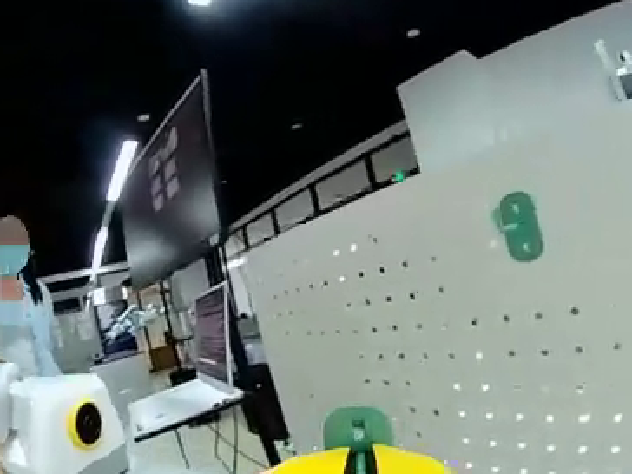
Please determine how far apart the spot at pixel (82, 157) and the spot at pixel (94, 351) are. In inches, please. 105.0in
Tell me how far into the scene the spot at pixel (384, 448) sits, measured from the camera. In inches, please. 4.0in
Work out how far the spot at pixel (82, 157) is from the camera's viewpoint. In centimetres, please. 292.4cm
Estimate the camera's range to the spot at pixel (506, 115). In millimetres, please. 2442mm
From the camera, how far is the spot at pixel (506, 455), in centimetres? 22.0cm
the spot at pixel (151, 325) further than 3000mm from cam yes
